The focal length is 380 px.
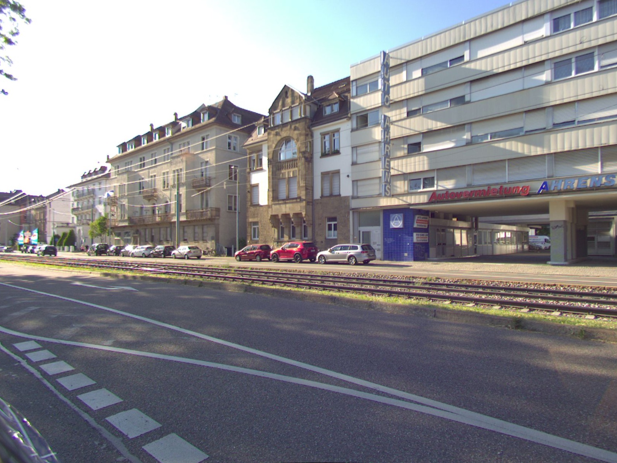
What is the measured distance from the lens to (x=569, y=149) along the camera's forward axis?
851 inches

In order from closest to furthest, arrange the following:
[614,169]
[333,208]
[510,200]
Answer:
1. [614,169]
2. [510,200]
3. [333,208]

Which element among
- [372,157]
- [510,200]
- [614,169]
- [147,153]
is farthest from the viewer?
[147,153]

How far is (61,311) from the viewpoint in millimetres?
8129

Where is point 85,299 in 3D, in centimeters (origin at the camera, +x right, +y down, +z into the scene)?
(-558, 165, 987)

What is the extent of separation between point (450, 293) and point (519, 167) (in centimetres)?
1558

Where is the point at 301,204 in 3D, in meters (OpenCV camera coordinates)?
(-0.64, -2.38, 34.85)

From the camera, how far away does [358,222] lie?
3203 centimetres

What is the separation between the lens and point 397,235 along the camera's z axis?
1153 inches

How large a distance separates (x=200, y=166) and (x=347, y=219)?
24249 mm

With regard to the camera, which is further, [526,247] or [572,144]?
[526,247]

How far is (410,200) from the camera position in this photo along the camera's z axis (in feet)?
92.8

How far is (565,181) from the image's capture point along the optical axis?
21396mm

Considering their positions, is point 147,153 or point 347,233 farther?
point 147,153

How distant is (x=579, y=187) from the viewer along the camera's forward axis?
21.1 meters

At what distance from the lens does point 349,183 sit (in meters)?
32.4

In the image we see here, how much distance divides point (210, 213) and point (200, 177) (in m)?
5.21

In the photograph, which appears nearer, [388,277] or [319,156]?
[388,277]

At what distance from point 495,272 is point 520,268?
264 centimetres

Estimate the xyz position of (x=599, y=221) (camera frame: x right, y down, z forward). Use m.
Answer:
(27.23, -0.91, 35.09)

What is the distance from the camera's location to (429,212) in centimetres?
3010

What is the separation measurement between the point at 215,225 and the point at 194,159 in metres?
9.32

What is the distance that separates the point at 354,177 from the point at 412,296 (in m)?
21.8
